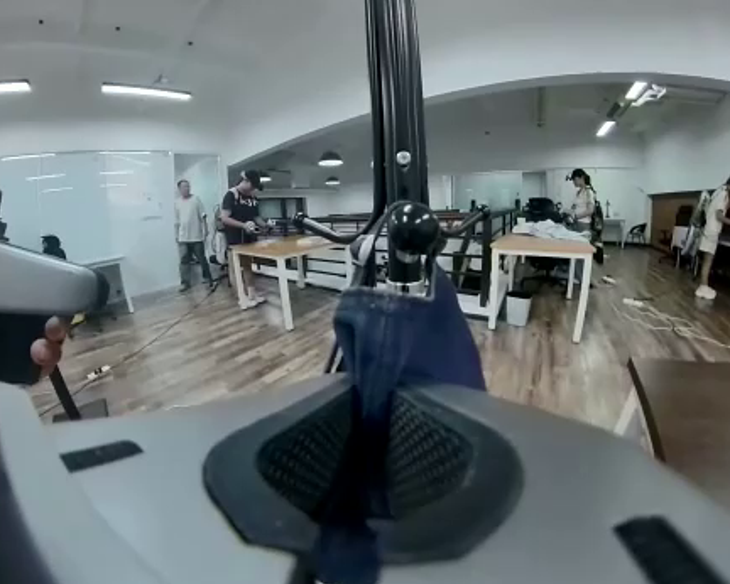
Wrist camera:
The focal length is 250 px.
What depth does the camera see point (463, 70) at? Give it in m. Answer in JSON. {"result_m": 1.67}
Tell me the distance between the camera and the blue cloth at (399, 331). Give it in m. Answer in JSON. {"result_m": 0.09}
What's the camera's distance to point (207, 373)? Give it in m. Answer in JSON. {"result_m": 1.67}
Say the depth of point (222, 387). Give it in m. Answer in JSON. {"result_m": 1.54}
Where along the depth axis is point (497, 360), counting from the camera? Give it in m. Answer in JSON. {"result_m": 1.66}
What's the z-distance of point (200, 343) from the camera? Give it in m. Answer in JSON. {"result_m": 2.07}
